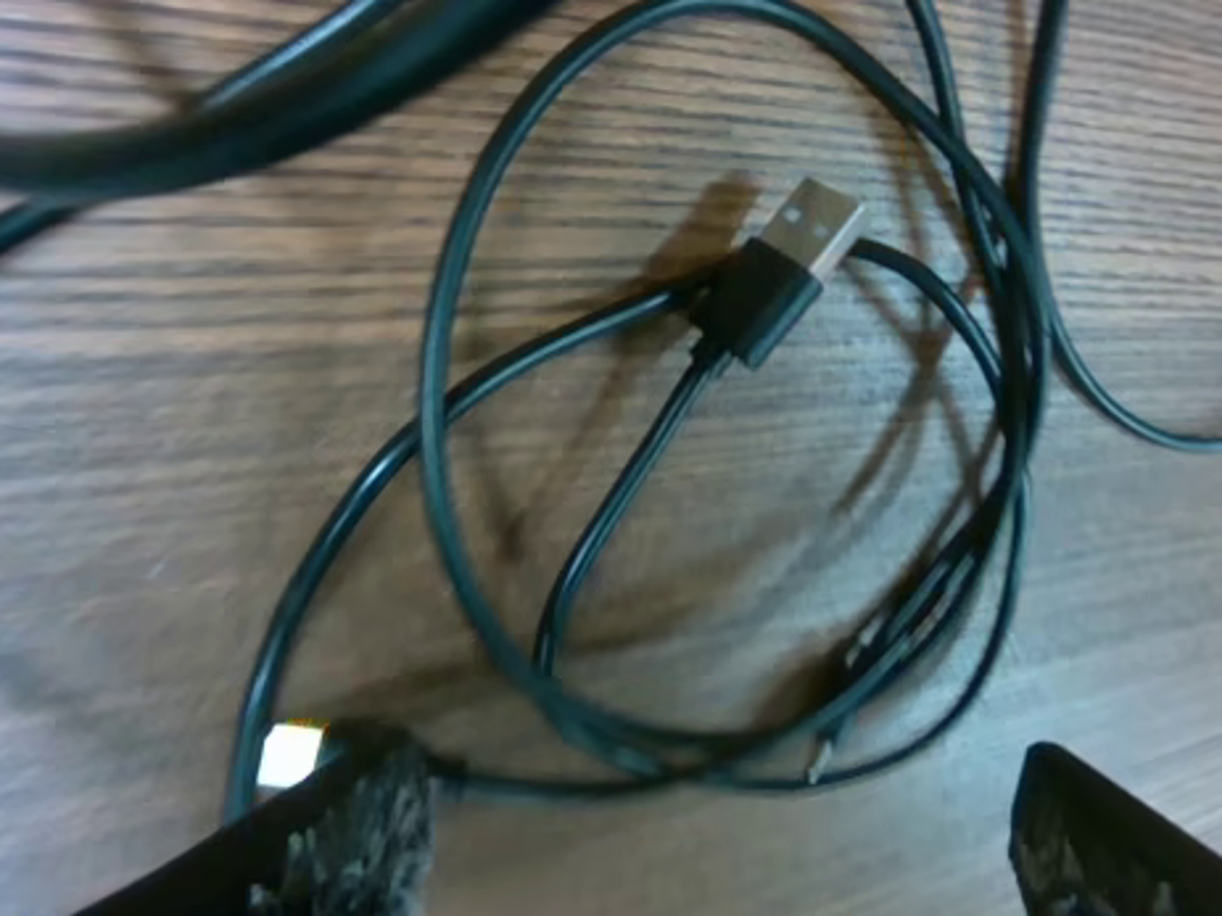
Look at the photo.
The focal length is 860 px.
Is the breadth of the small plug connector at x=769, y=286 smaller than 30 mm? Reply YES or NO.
YES

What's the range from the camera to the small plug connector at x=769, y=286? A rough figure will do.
127 mm

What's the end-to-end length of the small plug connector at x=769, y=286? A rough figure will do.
31 mm

